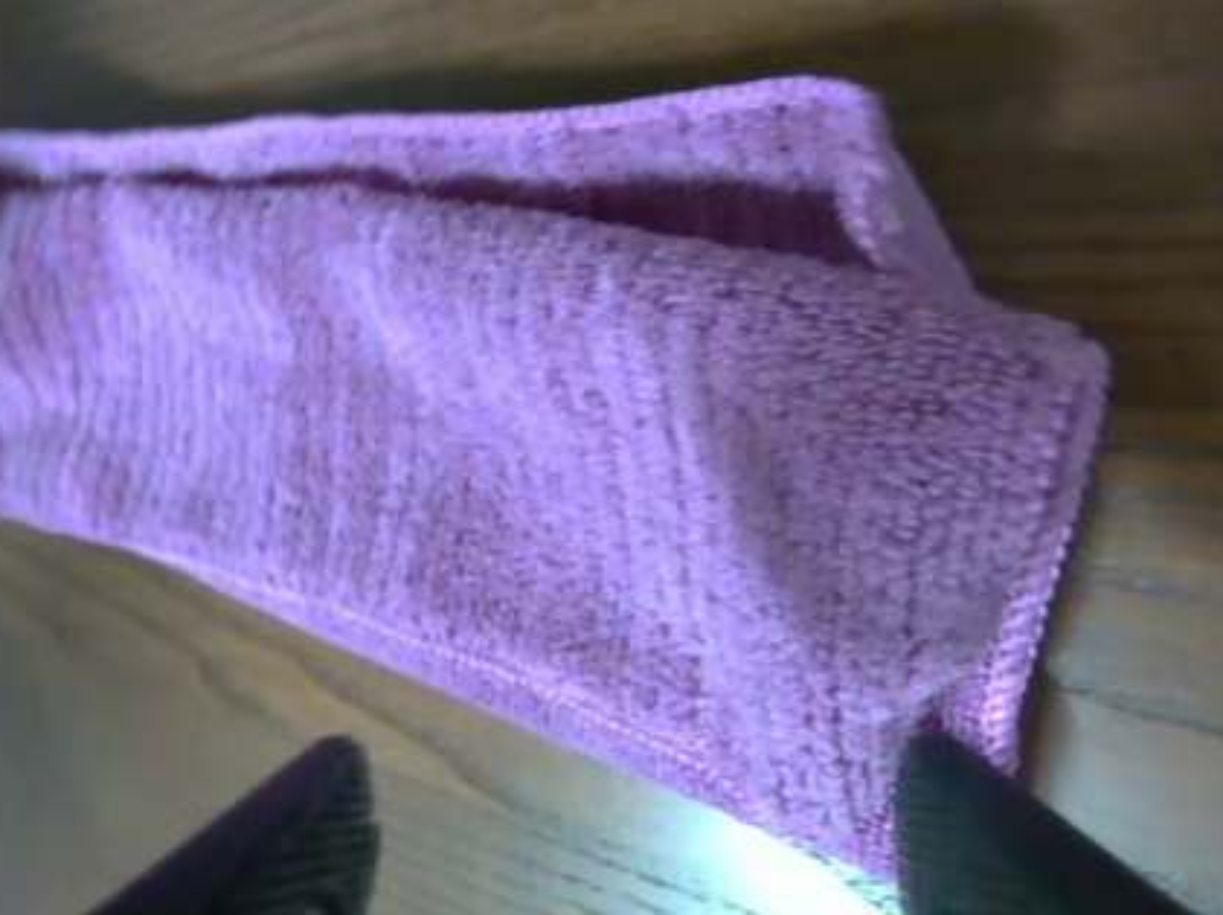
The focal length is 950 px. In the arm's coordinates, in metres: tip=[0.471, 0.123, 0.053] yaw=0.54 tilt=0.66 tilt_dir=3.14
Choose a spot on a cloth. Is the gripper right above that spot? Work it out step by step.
Cloth: pixel (556, 390)
Spot straight below the gripper: (785, 690)
Gap right in the image ≈ -0.039 m
Gap up in the image ≈ 0.040 m
Image right, in the arm's axes = (cos(yaw), sin(yaw)) = (cos(0.54), sin(0.54)) = (0.858, 0.514)
Image up, in the arm's axes = (-sin(yaw), cos(yaw)) = (-0.514, 0.858)
Move = gap right * image right + gap up * image up = -0.039 * (0.858, 0.514) + 0.040 * (-0.514, 0.858) = (-0.054, 0.014) m
Target = tip + move = (0.471, 0.123) + (-0.054, 0.014) = (0.417, 0.137) m
Distance to move = sqrt((-0.054)^2 + 0.014^2) = 0.056 m
Lined up (within 0.02 m)? 0.056 >= 0.02, so no
